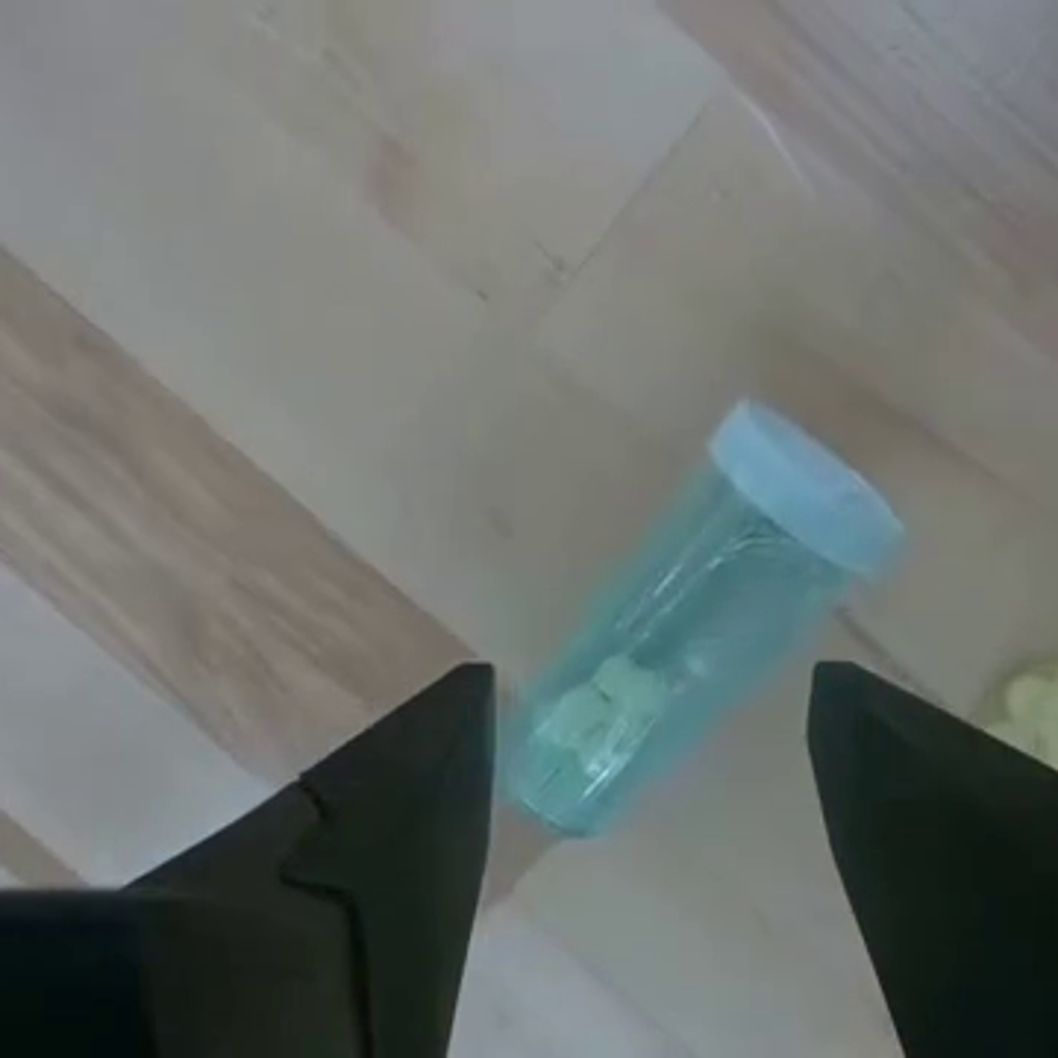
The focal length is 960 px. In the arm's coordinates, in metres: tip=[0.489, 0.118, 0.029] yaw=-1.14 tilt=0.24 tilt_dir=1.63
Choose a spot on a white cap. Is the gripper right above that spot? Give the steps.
White cap: pixel (774, 459)
Where the gripper would land: (689, 611)
Error right in the picture ≈ 0.011 m
Error up in the picture ≈ 0.021 m
Picture right, in the arm's axes = (cos(yaw), sin(yaw)) = (cos(-1.14), sin(-1.14)) = (0.418, -0.909)
Picture up, in the arm's axes = (-sin(yaw), cos(yaw)) = (0.909, 0.418)
Move = error right · picture right + error up · picture up = 0.011 · (0.418, -0.909) + 0.021 · (0.909, 0.418) = (0.024, -0.001) m
New position = tip + move = (0.489, 0.118) + (0.024, -0.001) = (0.513, 0.117) m
Length of the move = √(0.024² + (-0.001)²) = 0.024 m
Lined up (within 0.02 m)? 0.024 ≥ 0.02, so no
